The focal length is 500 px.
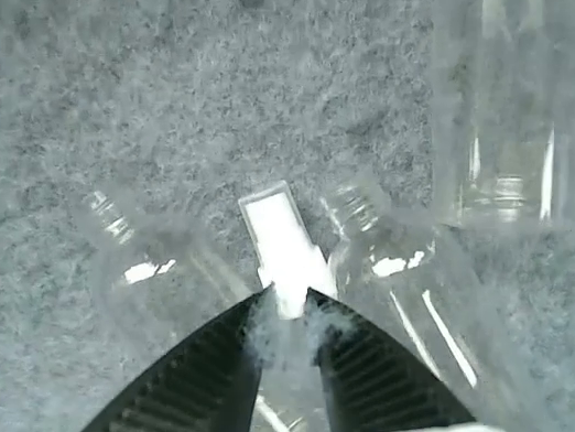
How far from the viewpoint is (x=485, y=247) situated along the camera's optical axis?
173mm

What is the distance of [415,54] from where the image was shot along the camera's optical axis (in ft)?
0.538

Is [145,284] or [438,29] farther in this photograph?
[145,284]

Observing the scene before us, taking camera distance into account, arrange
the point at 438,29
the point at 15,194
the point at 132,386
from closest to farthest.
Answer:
1. the point at 132,386
2. the point at 438,29
3. the point at 15,194

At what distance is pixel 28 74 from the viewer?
0.175 meters

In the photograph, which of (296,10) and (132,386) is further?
(296,10)

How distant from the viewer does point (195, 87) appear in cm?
17.1

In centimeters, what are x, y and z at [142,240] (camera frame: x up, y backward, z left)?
(-0.9, -18.2, 5.3)

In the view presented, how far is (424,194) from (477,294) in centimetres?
4.1

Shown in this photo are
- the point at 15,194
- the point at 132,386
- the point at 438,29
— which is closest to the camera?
the point at 132,386

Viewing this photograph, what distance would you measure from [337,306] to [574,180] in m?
0.101

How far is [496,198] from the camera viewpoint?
17.0cm

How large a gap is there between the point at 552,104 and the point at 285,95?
8.7cm

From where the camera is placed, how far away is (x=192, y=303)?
185mm

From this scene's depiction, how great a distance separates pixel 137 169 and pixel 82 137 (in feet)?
0.072

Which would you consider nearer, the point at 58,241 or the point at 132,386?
the point at 132,386

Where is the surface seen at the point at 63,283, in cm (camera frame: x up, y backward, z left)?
(-2.6, -18.8, 8.4)

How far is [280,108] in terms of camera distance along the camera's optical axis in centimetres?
17.0

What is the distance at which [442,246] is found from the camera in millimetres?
174

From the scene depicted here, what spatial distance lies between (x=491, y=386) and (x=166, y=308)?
0.123 metres

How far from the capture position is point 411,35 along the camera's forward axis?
0.163 meters

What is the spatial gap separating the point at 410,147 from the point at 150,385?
11.4 centimetres

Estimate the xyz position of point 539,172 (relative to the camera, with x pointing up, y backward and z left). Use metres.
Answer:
(0.015, -0.167, -0.084)
